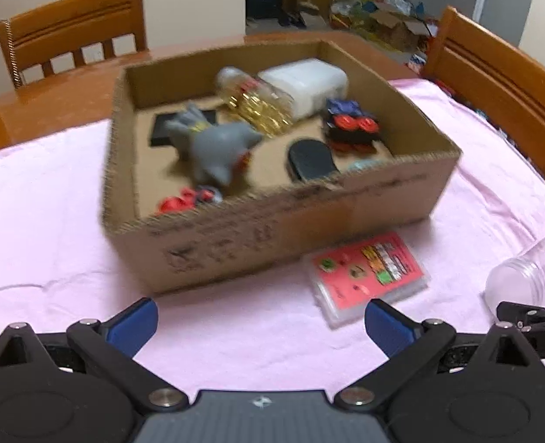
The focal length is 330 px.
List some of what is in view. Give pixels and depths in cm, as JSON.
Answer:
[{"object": "box", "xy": [278, 233], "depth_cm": 20.2}]

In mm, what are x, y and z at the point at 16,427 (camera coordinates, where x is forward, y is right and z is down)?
(37, -48, 39)

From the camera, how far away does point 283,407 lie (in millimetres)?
57

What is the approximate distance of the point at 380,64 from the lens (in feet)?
1.645

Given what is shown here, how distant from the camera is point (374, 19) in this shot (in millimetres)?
2675

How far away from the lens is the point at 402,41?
259.8 cm

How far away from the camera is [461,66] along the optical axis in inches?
19.24

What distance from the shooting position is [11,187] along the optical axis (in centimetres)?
27.2

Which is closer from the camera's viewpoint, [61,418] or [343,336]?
[61,418]

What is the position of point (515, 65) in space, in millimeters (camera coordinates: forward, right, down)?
(392, 419, -266)

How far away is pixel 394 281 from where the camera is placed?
21.9cm

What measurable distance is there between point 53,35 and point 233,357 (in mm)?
812

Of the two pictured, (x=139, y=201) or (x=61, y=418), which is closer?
(x=61, y=418)

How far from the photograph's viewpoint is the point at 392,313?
11.7cm

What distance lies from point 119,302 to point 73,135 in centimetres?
24.1

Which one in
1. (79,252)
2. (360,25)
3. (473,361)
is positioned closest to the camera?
(473,361)

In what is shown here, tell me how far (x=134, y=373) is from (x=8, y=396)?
0.032 metres

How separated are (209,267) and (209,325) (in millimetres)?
38
